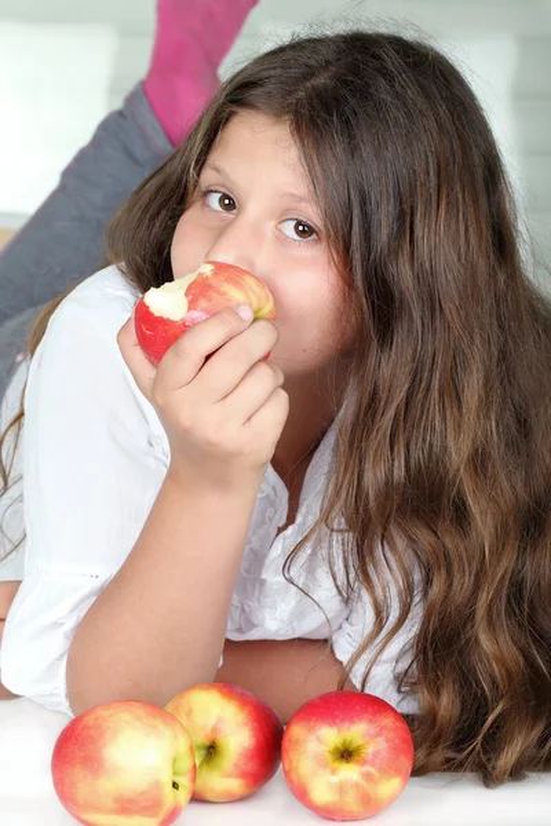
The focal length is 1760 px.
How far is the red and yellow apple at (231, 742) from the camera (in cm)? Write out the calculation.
Edges: (222, 683), (222, 803)
Real size ~ 6.8 cm
Size in pixels = 803 - 683 = 120 px
Distance = focal length * real size / size in pixels = 1760 * 6.8 / 120 = 99.7 cm
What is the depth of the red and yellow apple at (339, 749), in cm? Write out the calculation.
Edges: (280, 756), (413, 756)
Real size ~ 7.5 cm
Size in pixels = 413 - 280 = 133 px
Distance = focal length * real size / size in pixels = 1760 * 7.5 / 133 = 99.2 cm
